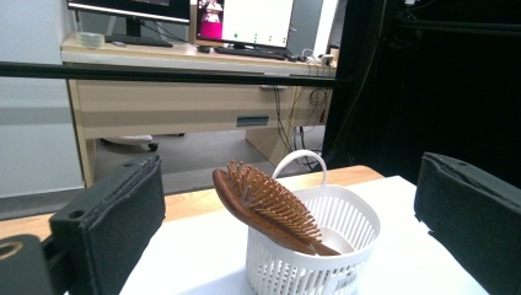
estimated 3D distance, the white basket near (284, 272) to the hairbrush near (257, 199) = 9.4 centimeters
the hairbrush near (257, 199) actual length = 12.4 centimeters
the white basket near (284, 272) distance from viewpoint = 26.8 centimeters
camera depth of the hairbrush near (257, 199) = 22.9 centimeters
